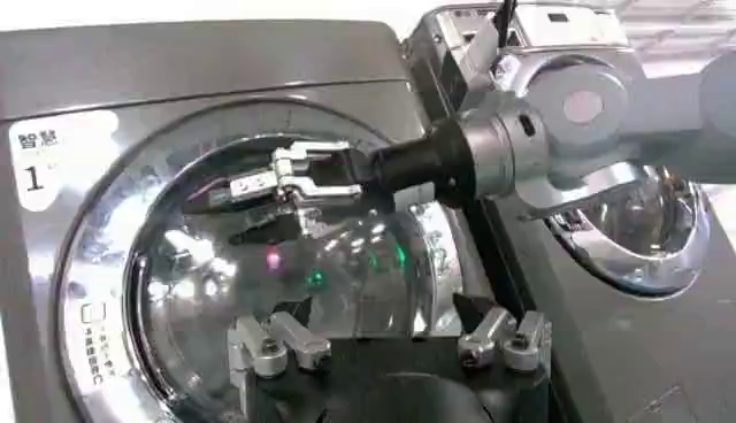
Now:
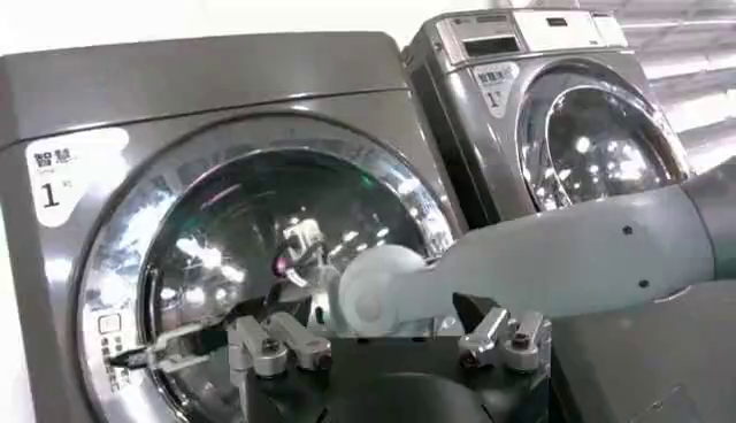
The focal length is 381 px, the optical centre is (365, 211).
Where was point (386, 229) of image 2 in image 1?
[383, 225]
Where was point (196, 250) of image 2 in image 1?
[185, 239]
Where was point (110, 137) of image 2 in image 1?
[99, 120]
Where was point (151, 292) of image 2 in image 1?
[138, 282]
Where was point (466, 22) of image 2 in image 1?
[466, 15]
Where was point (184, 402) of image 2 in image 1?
[172, 396]
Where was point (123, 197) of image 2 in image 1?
[110, 182]
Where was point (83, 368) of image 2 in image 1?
[65, 364]
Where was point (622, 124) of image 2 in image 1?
hidden
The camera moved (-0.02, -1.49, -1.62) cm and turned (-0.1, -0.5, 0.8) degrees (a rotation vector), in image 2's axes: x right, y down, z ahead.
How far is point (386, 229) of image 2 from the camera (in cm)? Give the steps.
Match in image 1: (383, 225)
Lens distortion: small
Corrected for the turn = (383, 225) rotated by (0.1, 0.5, -0.8) degrees = (387, 224)
Disparity in y = 224 − 229 = -5 px, too small to triangulate
Estimated depth ≈ 66.0 cm
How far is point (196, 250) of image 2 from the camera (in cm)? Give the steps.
Match in image 1: (185, 239)
Lens distortion: small
Corrected for the turn = (185, 239) rotated by (0.1, 0.5, -0.8) degrees = (189, 241)
Disparity in y = 241 − 250 = -9 px, too small to triangulate
Estimated depth ≈ 53.9 cm
